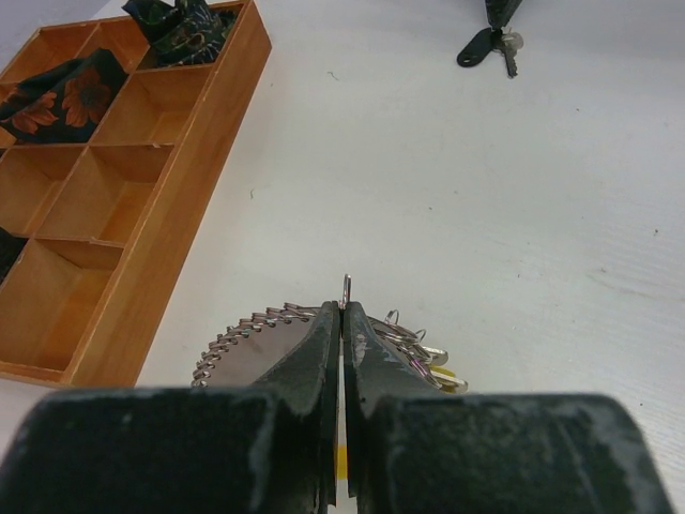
[INFO] depth at the surface at (49, 389): 0.275 m
[INFO] the surface at (86, 53) camera range: 0.403 m
[INFO] the surface at (81, 120) vs the surface at (501, 304) closest: The surface at (501, 304)
[INFO] the surface at (57, 274) camera range: 0.299 m
[INFO] distance from camera to the surface at (591, 306): 0.224 m
